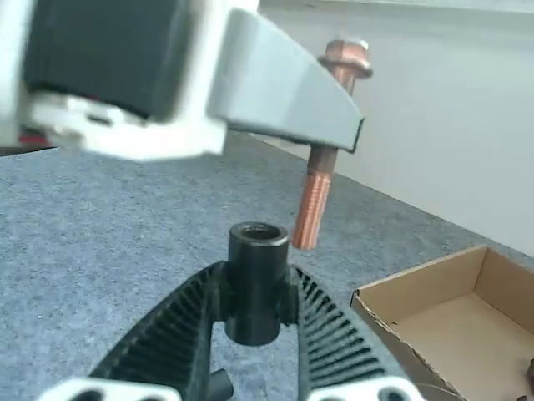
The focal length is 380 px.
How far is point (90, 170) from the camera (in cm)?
52.8
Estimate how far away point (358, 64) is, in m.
0.11
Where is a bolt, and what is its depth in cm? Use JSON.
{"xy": [322, 171], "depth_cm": 13.6}
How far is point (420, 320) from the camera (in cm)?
31.3
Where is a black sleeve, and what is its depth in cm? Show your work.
Location: (256, 281)
Edges: (248, 345), (260, 222)
Apparent size = √((260 - 248)² + (345 - 222)²) = 124 px
Actual size ≈ 3.7 cm
Distance = focal length · actual size / apparent size = 380 · 3.7 / 124 = 11.3 cm
